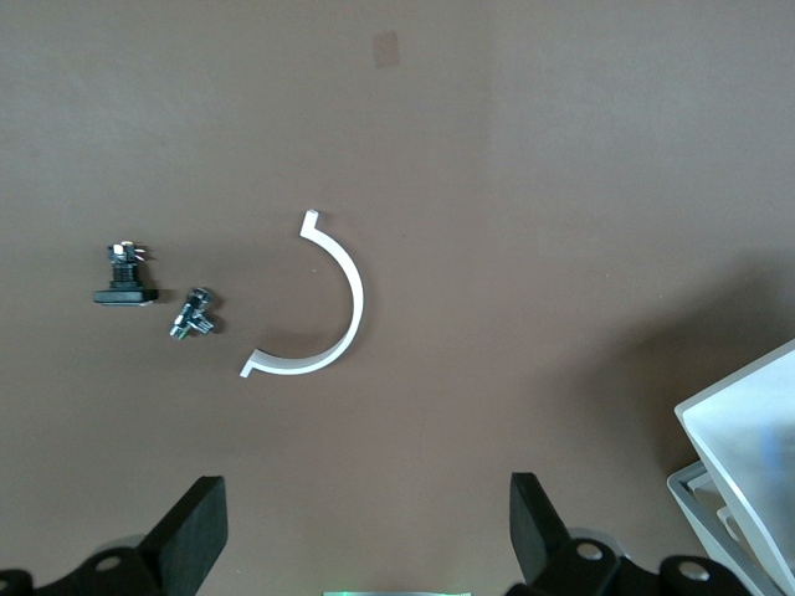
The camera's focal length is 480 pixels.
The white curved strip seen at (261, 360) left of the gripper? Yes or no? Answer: yes
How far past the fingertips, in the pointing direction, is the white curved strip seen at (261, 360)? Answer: ~362 mm
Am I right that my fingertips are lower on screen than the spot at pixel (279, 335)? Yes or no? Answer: yes
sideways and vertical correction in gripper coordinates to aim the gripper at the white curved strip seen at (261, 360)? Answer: left 144 mm; down 33 mm
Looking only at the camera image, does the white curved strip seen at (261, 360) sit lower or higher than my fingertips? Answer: higher
